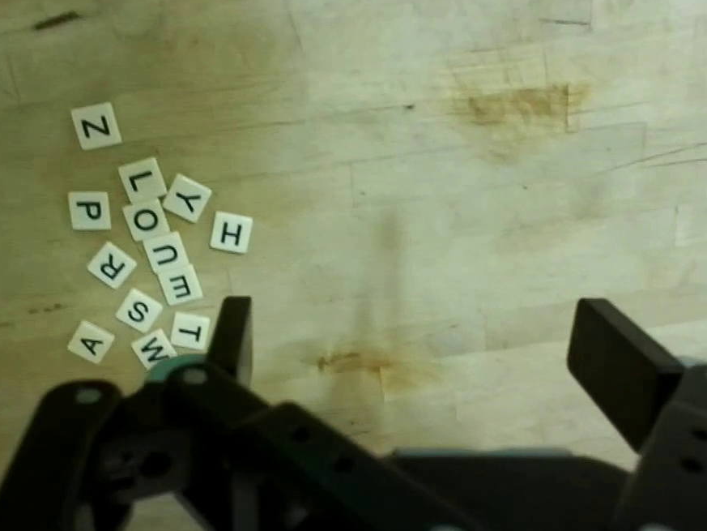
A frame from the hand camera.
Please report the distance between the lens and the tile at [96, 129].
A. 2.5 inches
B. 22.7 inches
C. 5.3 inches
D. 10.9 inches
D. 10.9 inches
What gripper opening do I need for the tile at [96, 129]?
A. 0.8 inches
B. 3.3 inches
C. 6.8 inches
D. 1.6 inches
A. 0.8 inches
